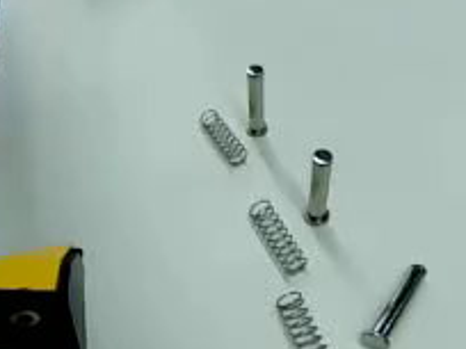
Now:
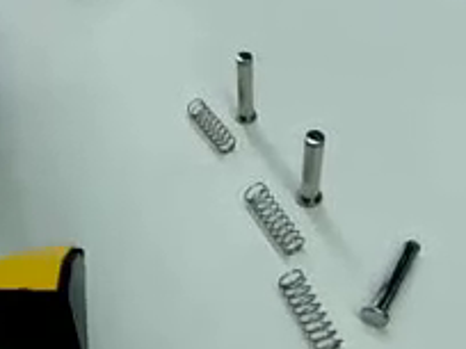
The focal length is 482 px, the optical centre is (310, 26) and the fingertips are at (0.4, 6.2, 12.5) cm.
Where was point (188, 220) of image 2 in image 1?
[194, 232]
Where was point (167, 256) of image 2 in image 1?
[171, 268]
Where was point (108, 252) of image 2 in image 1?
[112, 257]
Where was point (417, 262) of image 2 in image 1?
[422, 287]
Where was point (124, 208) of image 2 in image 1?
[134, 217]
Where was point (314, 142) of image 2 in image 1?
[321, 162]
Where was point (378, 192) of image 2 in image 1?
[386, 212]
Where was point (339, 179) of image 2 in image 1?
[347, 194]
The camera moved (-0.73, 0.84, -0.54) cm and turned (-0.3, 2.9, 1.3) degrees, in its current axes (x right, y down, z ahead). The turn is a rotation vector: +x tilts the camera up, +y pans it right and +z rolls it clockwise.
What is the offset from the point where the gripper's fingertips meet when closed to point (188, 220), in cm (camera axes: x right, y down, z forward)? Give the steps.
In image 1: (194, 232)
Lens distortion: large, but it has little effect on this depth
Without the rotation = (194, 232) rotated by (0.3, -2.9, -1.3) degrees = (173, 235)
Shift in x = 173 - 188 = -15 px
Pixels from centre = 173 - 310 = -137 px
Depth = (focal length · move right - pixels from centre · move ahead) / shift = (482 · (-0.73) - (-137) · (-0.54)) / (-15) = (-351.86 - 73.98) / (-15) = -425.84 / (-15) = 28.4 cm
Right of the camera ≈ -7.8 cm
Down from the camera ≈ 12.4 cm
From the fingertips = (right, down, depth) - fingertips = (-7.8, 12.4, 28.4) - (0.4, 6.2, 12.5) = (-8.2, 6.2, 15.9) cm
Between the fingers? no
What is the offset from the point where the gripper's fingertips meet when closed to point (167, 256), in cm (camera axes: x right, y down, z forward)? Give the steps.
In image 1: (171, 268)
Lens distortion: large, but it has little effect on this depth
Without the rotation = (171, 268) rotated by (0.3, -2.9, -1.3) degrees = (150, 272)
Shift in x = 150 - 167 = -17 px
Pixels from centre = 150 - 310 = -160 px
Depth = (focal length · move right - pixels from centre · move ahead) / shift = (482 · (-0.73) - (-160) · (-0.54)) / (-17) = (-351.86 - 86.4) / (-17) = -438.26 / (-17) = 25.8 cm
Right of the camera ≈ -8.6 cm
Down from the camera ≈ 13.9 cm
From the fingertips = (right, down, depth) - fingertips = (-8.6, 13.9, 25.8) - (0.4, 6.2, 12.5) = (-9.0, 7.7, 13.3) cm
Between the fingers? no
